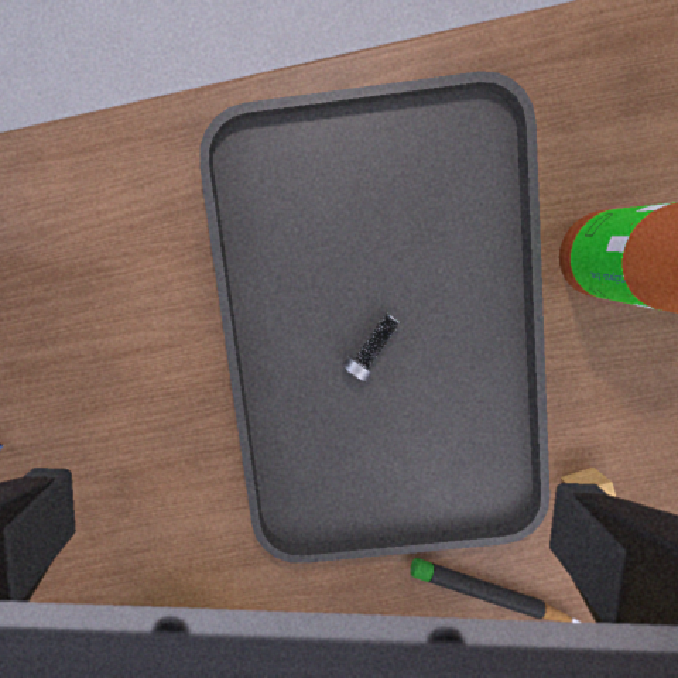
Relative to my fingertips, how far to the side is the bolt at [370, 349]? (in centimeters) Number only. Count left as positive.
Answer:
-3.4
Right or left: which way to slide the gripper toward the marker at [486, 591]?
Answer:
right
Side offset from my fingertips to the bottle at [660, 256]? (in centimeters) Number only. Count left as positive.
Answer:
-15.4
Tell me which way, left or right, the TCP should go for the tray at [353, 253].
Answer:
right
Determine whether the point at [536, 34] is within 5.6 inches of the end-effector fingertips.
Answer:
No
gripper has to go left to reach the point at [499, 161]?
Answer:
No
